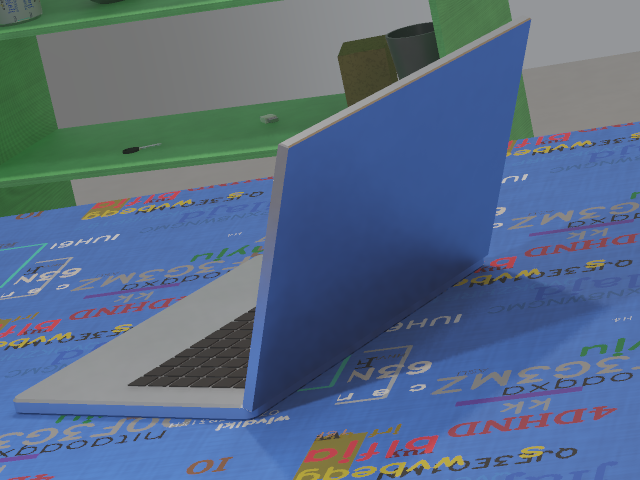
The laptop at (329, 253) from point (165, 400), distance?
16 cm.
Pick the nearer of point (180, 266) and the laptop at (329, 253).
The laptop at (329, 253).
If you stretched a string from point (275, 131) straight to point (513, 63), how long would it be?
147 cm.
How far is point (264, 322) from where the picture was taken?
166 cm.
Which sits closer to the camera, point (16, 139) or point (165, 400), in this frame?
Point (165, 400).
